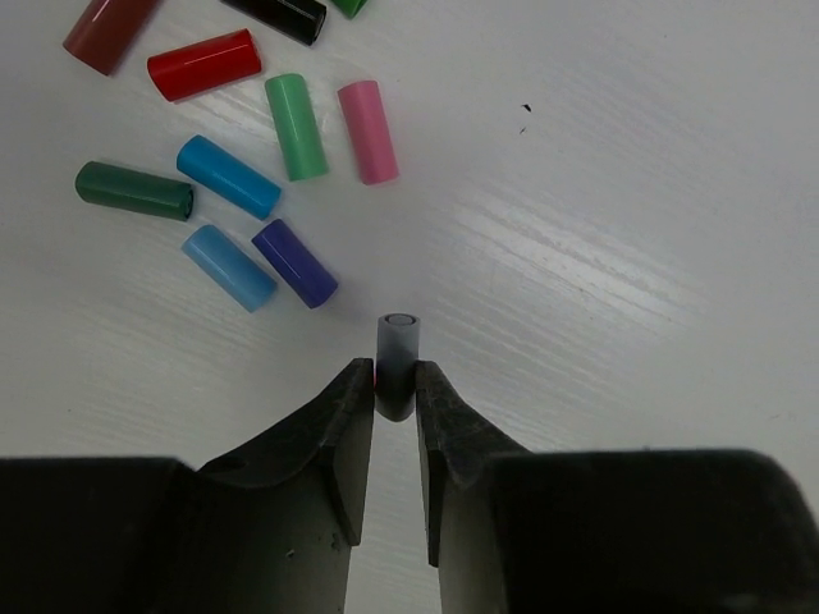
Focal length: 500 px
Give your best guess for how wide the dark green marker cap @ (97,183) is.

0.011m

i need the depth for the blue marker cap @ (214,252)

0.157m

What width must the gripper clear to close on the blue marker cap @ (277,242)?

0.012m

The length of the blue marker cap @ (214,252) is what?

0.030m

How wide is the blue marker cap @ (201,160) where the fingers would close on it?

0.011m

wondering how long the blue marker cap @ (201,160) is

0.031m

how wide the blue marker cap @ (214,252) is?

0.012m

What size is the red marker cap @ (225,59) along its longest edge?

0.031m

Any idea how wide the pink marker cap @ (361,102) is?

0.012m

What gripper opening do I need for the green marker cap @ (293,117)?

0.012m

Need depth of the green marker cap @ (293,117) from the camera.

0.148m

